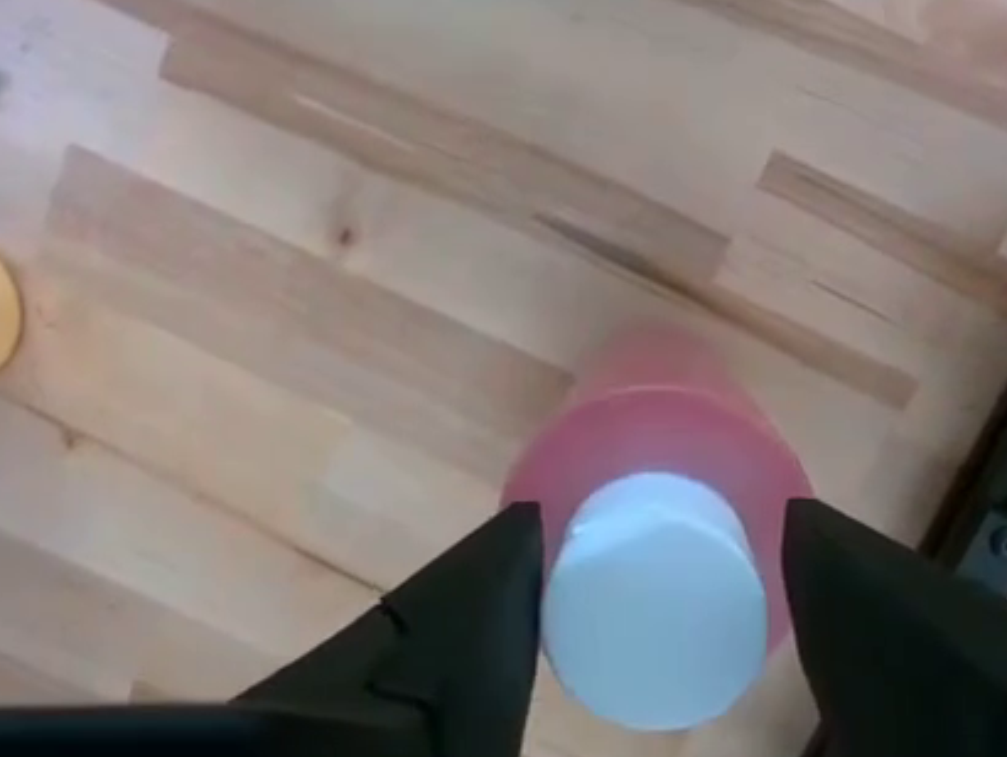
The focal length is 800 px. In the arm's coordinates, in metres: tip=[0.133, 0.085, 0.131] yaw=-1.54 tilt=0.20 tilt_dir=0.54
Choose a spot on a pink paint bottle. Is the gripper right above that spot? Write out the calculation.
Pink paint bottle: at (654, 598)
Going straight down, the gripper lands at: (682, 541)
Gap right in the picture ≈ -0.003 m
Gap up in the picture ≈ -0.002 m
Picture right, in the arm's axes = (cos(yaw), sin(yaw)) = (cos(-1.54), sin(-1.54)) = (0.031, -1.000)
Picture up, in the arm's axes = (-sin(yaw), cos(yaw)) = (1.000, 0.031)
Move = gap right × picture right + gap up × picture up = -0.003 × (0.031, -1.000) + (-0.002) × (1.000, 0.031) = (-0.002, 0.003) m
Goal = tip + move = (0.133, 0.085) + (-0.002, 0.003) = (0.131, 0.088) m
Length of the move = √((-0.002)² + 0.003²) = 0.004 m
Lined up (within 0.02 m)? 0.004 < 0.02, so yes
